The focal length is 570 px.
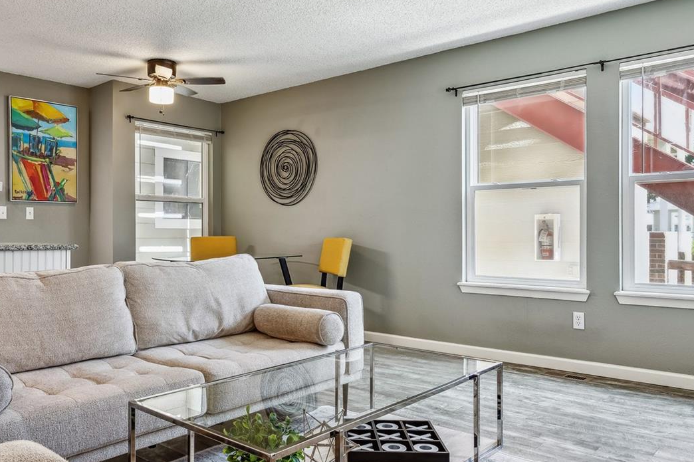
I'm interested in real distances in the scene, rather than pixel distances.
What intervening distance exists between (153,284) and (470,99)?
3.02 m

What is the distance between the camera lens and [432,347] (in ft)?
15.4

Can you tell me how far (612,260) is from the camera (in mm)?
4015

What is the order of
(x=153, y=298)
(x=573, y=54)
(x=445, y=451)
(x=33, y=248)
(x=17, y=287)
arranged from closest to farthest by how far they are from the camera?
(x=445, y=451), (x=17, y=287), (x=153, y=298), (x=33, y=248), (x=573, y=54)

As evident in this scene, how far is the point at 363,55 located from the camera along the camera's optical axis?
190 inches

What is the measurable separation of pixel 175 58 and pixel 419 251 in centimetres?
262

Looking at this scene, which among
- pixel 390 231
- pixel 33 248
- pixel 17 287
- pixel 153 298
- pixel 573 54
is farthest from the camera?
pixel 390 231

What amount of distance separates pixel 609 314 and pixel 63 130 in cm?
500

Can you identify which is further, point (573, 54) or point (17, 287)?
point (573, 54)

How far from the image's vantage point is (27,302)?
2223 mm

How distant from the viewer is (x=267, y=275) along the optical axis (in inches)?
233

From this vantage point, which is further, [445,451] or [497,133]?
[497,133]

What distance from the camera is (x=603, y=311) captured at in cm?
404

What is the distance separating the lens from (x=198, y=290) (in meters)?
2.90

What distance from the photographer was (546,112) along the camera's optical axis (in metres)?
4.39

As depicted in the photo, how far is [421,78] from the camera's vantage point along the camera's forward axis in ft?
16.1

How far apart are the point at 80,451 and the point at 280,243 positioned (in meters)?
4.09

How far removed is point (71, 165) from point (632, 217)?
15.9 feet

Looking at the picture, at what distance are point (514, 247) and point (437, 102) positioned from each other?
51.9 inches

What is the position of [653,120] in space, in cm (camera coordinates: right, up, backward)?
(195, 70, -397)

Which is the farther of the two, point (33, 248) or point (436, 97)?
point (436, 97)

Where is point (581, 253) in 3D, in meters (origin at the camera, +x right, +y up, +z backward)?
(1.60, -0.16, -4.16)

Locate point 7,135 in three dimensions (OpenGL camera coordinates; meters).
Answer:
(-3.11, 0.88, -4.92)
